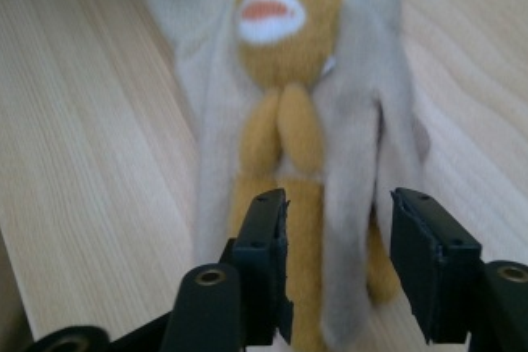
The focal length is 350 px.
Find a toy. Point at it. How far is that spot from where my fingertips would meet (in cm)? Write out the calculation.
Where the fingertips would meet: at (337, 212), depth ≈ 11.2 cm
Toy: at (291, 70), depth ≈ 13.5 cm
Ahead = object depth − fingertip depth = 13.5 − 11.2 = 2.3 cm
Right of the fingertips ≈ -1.6 cm
Down from the fingertips ≈ -5.3 cm
Distance = √(ahead² + right² + down²) = √(2.3² + (-1.6)² + (-5.3)²) = 6.0 cm
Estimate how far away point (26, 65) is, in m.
0.198
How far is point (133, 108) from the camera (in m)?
0.182
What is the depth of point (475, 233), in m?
0.148
